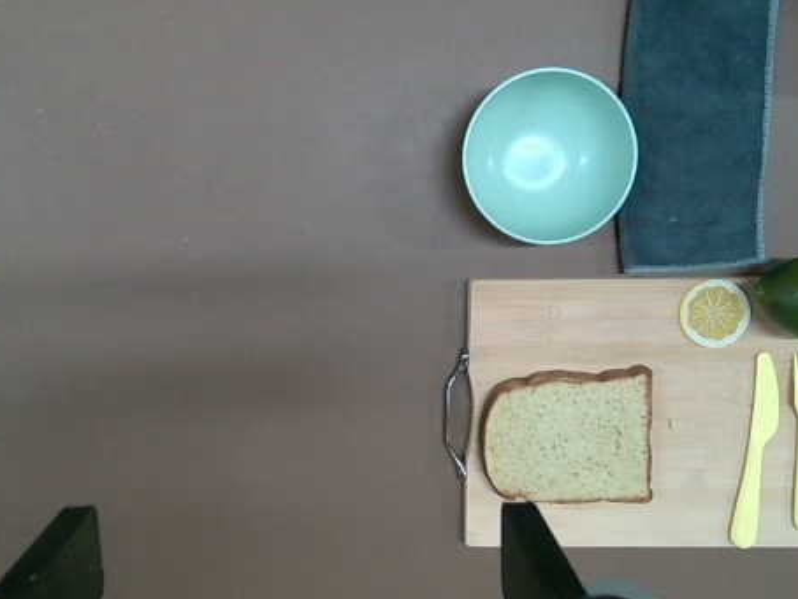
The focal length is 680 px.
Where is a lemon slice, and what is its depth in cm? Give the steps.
Position in the image: (716, 306)
Endpoints: (679, 313), (749, 313)
Size in the image = 749 − 679 = 70 px
Actual size ≈ 5.9 cm
Distance = focal length × actual size / size in the image = 680 × 5.9 / 70 = 57.3 cm
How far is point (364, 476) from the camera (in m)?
0.599
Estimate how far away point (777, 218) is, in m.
0.569
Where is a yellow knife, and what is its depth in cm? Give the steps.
Position in the image: (767, 399)
Endpoints: (742, 547), (772, 360)
Size in the image = √((772 − 742)² + (547 − 360)²) = 189 px
Actual size ≈ 16.7 cm
Distance = focal length × actual size / size in the image = 680 × 16.7 / 189 = 60.1 cm
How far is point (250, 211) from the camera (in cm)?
57.5
